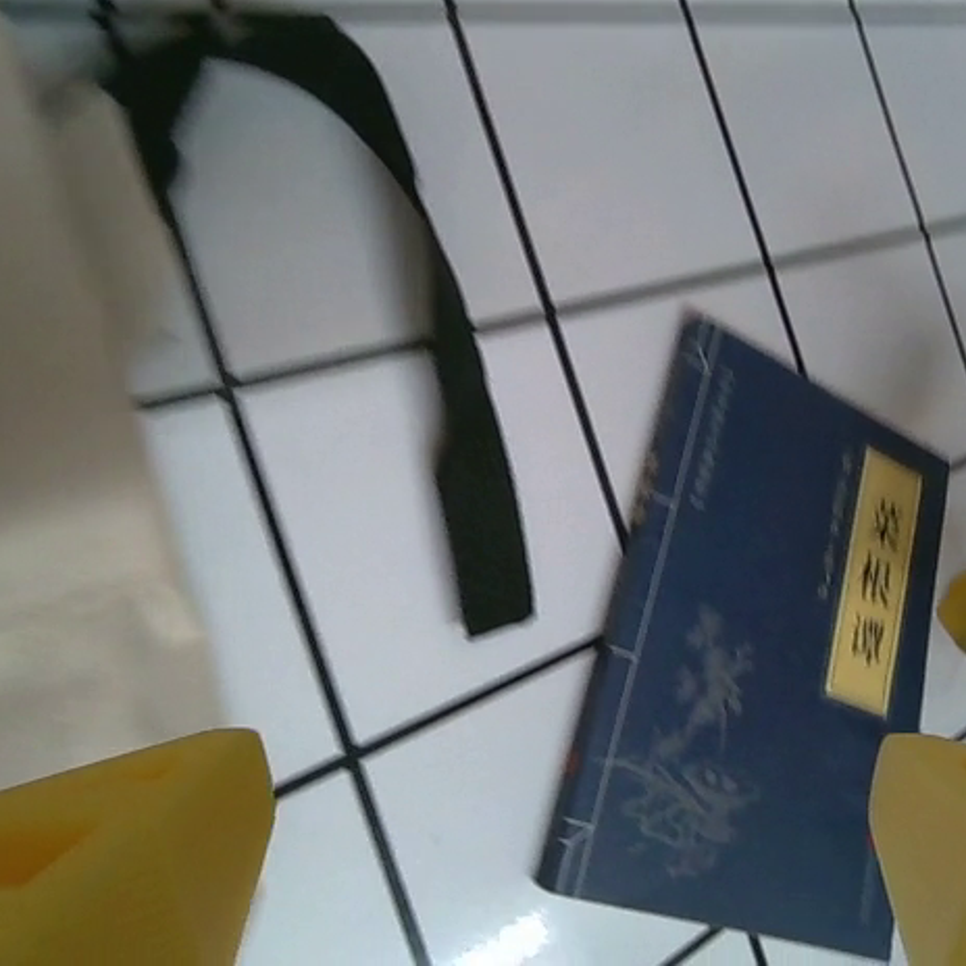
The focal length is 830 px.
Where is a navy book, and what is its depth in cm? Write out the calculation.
Position in the image: (763, 663)
Edge pixels: (710, 923), (846, 404)
Size in the image = √((846 − 710)² + (923 − 404)²) = 537 px
Real size ≈ 18.1 cm
Depth = focal length × real size / size in the image = 830 × 18.1 / 537 = 28.0 cm
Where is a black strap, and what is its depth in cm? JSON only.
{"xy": [304, 51], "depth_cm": 23.0}
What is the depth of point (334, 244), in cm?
22.7
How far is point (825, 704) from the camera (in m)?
0.28
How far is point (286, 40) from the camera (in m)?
0.23
